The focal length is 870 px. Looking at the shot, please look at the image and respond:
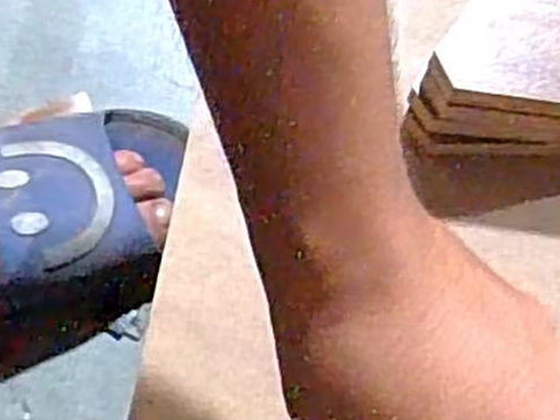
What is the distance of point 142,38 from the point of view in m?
0.589

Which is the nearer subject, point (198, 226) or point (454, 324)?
point (454, 324)

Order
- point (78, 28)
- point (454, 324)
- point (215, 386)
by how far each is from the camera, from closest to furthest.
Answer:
point (454, 324)
point (215, 386)
point (78, 28)

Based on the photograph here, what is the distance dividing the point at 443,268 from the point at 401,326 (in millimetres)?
25

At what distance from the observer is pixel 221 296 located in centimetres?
42.7

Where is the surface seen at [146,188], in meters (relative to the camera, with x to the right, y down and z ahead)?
(-0.080, -0.013, 0.522)

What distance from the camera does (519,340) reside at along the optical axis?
0.282 metres

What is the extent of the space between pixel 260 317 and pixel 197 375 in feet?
0.135

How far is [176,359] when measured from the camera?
0.414 meters

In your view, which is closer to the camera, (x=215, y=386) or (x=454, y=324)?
(x=454, y=324)

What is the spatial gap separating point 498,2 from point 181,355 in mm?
225

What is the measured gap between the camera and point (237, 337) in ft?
1.382

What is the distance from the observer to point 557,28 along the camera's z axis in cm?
41.2

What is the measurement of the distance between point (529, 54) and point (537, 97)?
22 mm

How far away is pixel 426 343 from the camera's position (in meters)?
0.261

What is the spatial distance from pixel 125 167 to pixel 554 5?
0.260 metres

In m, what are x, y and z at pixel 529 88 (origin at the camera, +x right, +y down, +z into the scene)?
(0.114, -0.055, 0.401)

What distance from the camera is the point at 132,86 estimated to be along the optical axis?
57.7cm

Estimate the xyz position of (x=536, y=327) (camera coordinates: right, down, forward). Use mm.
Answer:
(86, 39, 293)

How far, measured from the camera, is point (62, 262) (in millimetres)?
478

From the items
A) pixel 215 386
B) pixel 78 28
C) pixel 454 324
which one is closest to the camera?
pixel 454 324

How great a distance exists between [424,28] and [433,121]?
8.0cm

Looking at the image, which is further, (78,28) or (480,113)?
(78,28)
